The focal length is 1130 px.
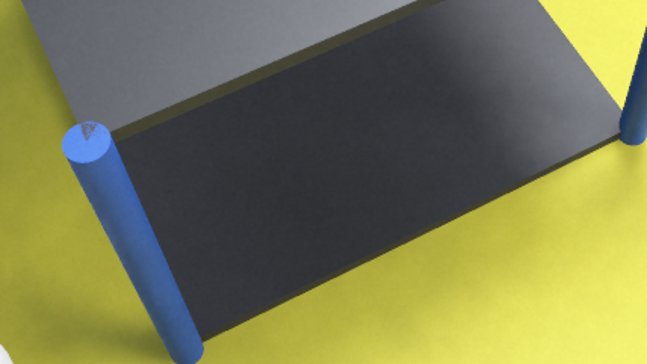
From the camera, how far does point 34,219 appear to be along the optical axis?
559mm

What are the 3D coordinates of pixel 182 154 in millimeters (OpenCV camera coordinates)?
(-69, -13, 563)

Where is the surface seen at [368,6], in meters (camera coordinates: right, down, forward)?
(0.015, -0.059, 0.382)

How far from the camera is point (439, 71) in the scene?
57.7cm

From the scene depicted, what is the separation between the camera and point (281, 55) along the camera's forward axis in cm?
37.5

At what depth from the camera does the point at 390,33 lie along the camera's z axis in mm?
590

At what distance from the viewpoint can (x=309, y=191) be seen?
548 mm

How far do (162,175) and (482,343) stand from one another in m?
0.175

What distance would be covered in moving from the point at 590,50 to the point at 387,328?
0.616 ft

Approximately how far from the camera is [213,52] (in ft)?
1.237

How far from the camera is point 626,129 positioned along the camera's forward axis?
545 mm

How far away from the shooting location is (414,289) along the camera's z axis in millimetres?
526

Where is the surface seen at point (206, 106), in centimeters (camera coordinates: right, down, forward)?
(-5.9, -3.8, 57.6)

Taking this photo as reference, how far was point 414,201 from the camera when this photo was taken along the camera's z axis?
0.541m
